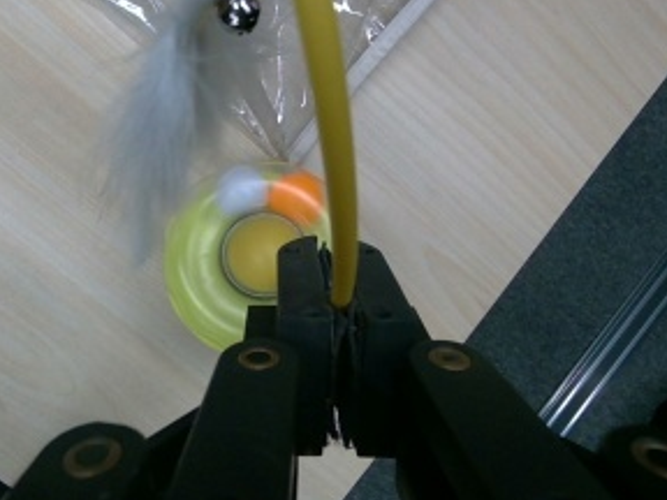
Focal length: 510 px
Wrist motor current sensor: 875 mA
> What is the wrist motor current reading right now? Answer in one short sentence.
The wrist motor current is 875 mA.
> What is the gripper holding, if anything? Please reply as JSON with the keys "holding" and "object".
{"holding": true, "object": "thin yellow rod"}
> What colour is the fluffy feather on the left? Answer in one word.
Grey
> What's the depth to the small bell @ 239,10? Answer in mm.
Looking through the camera, the small bell @ 239,10 is about 261 mm away.
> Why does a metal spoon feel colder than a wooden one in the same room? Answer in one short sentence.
Metal conducts heat away from your hand faster than wood does.
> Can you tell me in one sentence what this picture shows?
A black gripper is above a light wooden surface with a round green toy, a fluffy feather, a shiny silver ball and some clear plastic packaging in view.
